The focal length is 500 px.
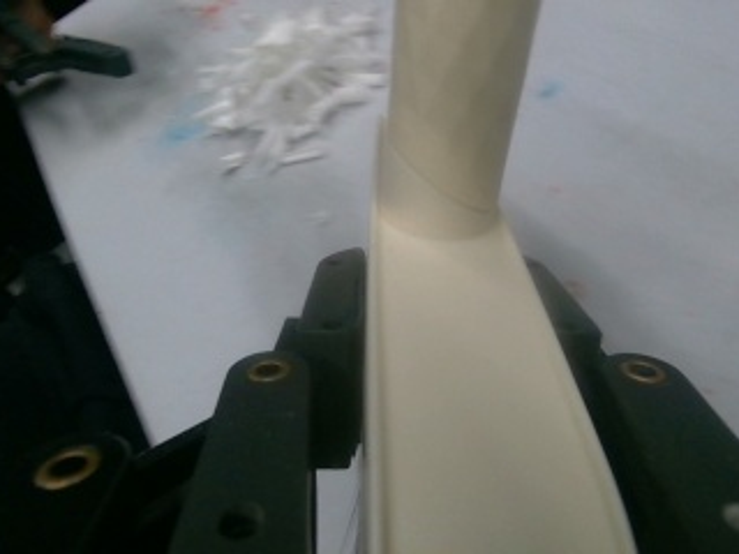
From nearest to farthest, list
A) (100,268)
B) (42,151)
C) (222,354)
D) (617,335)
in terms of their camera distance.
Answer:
(617,335) < (222,354) < (100,268) < (42,151)

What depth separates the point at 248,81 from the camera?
313 millimetres

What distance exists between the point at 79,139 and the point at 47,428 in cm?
20.1

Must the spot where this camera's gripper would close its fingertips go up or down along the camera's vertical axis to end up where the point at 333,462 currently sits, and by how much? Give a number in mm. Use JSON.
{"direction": "down", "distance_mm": 20}

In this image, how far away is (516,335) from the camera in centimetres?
8.0

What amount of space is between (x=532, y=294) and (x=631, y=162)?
13.8 cm

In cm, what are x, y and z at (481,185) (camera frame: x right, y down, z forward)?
(2.3, -1.8, 10.0)

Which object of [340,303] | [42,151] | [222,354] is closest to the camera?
[340,303]

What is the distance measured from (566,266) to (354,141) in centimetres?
12.5

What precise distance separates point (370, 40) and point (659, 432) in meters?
0.287

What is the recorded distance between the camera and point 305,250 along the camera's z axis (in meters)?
0.224

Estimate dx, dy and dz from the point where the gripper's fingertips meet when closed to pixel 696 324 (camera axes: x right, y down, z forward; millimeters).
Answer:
(90, 6, 42)

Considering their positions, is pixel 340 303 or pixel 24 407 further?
pixel 24 407

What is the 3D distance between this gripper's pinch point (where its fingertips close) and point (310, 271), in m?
0.112

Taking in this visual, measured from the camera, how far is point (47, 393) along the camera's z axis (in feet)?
0.875

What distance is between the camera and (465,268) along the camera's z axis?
0.305 ft

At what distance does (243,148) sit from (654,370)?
0.824 feet

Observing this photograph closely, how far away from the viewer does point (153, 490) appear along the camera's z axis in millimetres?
67

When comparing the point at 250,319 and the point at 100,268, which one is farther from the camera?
the point at 100,268

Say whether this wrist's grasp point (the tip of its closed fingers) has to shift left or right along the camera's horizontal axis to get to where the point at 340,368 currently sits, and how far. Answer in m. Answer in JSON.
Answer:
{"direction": "left", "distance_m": 0.017}

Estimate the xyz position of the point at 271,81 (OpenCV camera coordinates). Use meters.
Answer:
(-0.059, -0.118, 0.304)

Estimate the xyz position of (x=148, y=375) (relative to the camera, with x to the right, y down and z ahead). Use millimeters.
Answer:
(-94, 42, 216)

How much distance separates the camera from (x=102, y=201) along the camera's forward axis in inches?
11.80

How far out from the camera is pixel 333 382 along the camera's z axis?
0.260 ft

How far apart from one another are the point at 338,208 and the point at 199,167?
0.103 m

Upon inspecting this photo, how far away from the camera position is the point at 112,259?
0.877ft

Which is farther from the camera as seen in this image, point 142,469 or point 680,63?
point 680,63
